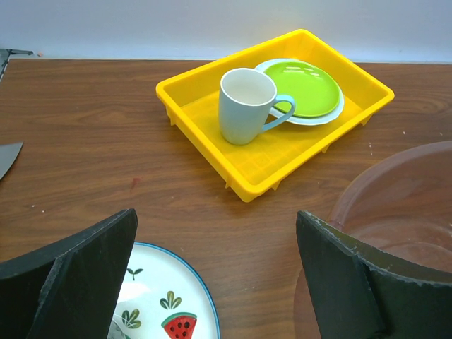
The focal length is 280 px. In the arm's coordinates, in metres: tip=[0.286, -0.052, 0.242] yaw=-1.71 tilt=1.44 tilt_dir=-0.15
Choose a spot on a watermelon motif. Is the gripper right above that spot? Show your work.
Watermelon motif: at (178, 325)
Where the gripper would land: (203, 287)
Offset right in the image ≈ -0.023 m
Offset up in the image ≈ -0.035 m
Image right, in the arm's axes = (cos(yaw), sin(yaw)) = (cos(-1.71), sin(-1.71)) = (-0.139, -0.990)
Image up, in the arm's axes = (-sin(yaw), cos(yaw)) = (0.990, -0.139)
Move = offset right × image right + offset up × image up = -0.023 × (-0.139, -0.990) + (-0.035) × (0.990, -0.139) = (-0.031, 0.028) m
New position = tip + move = (0.286, -0.052) + (-0.031, 0.028) = (0.255, -0.024) m
Length of the move = √((-0.031)² + 0.028²) = 0.042 m
Lined up (within 0.02 m)? 0.042 ≥ 0.02, so no
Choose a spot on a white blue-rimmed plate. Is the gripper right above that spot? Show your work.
White blue-rimmed plate: at (165, 303)
Where the gripper would land: (203, 287)
Offset right in the image ≈ -0.039 m
Offset up in the image ≈ -0.015 m
Image right, in the arm's axes = (cos(yaw), sin(yaw)) = (cos(-1.71), sin(-1.71)) = (-0.139, -0.990)
Image up, in the arm's axes = (-sin(yaw), cos(yaw)) = (0.990, -0.139)
Move = offset right × image right + offset up × image up = -0.039 × (-0.139, -0.990) + (-0.015) × (0.990, -0.139) = (-0.009, 0.041) m
New position = tip + move = (0.286, -0.052) + (-0.009, 0.041) = (0.277, -0.011) m
Length of the move = √((-0.009)² + 0.041²) = 0.042 m
Lined up (within 0.02 m)? 0.042 ≥ 0.02, so no
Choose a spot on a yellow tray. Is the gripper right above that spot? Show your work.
Yellow tray: at (253, 169)
Where the gripper would land: (203, 287)
Offset right in the image ≈ 0.073 m
Offset up in the image ≈ 0.193 m
Image right, in the arm's axes = (cos(yaw), sin(yaw)) = (cos(-1.71), sin(-1.71)) = (-0.139, -0.990)
Image up, in the arm's axes = (-sin(yaw), cos(yaw)) = (0.990, -0.139)
Move = offset right × image right + offset up × image up = 0.073 × (-0.139, -0.990) + 0.193 × (0.990, -0.139) = (0.181, -0.099) m
New position = tip + move = (0.286, -0.052) + (0.181, -0.099) = (0.467, -0.151) m
Length of the move = √(0.181² + (-0.099)²) = 0.206 m
Lined up (within 0.02 m)? 0.206 ≥ 0.02, so no
